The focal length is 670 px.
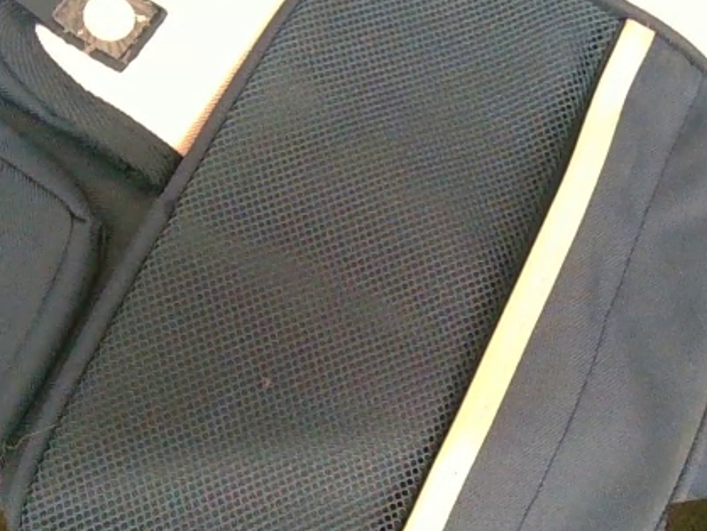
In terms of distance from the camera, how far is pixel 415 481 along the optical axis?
0.17 m

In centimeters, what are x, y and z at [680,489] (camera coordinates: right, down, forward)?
(9.2, 6.3, 18.6)

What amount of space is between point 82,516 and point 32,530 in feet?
0.04

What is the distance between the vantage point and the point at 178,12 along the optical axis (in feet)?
0.66

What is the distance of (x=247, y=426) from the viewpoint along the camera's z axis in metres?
0.17

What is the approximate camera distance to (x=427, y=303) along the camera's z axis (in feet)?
0.61

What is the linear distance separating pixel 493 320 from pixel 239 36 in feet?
0.37

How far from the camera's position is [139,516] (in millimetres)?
160

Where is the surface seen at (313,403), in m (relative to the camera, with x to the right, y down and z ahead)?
(-0.011, 0.037, 0.175)

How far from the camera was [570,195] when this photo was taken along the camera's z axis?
19.6cm

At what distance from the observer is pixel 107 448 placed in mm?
162

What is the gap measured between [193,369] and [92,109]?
8.0 centimetres

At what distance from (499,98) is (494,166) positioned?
2.2 cm

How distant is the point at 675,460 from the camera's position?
189 millimetres

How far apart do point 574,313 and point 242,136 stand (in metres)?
0.11

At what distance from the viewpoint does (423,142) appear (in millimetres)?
200

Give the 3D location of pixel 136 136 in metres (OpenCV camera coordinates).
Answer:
(-0.061, -0.036, 0.187)

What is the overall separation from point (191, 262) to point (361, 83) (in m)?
0.07
